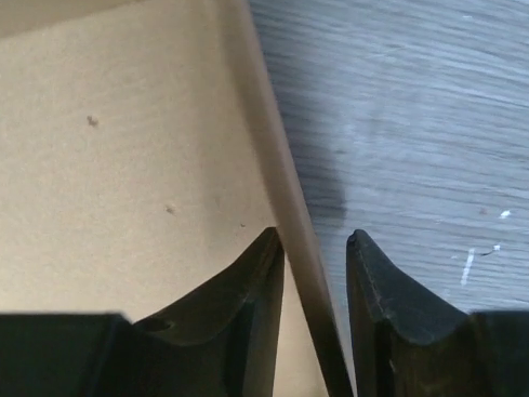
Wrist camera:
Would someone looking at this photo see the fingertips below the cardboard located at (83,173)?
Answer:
yes
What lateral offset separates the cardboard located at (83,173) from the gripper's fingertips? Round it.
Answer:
left: 7 cm
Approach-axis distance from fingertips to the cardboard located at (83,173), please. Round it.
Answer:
1 cm
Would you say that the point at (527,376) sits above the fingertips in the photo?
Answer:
no
